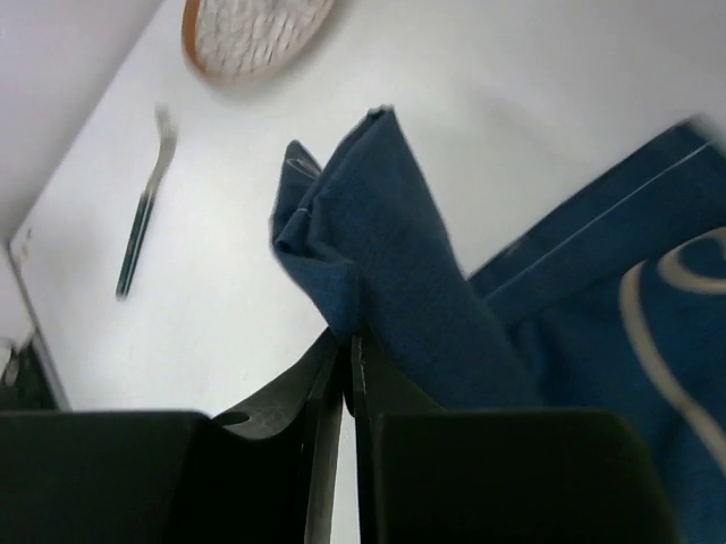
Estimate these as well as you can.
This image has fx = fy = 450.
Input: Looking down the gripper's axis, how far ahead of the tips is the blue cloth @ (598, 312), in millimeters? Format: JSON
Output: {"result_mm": 67}
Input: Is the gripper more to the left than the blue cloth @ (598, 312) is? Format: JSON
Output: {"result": true}
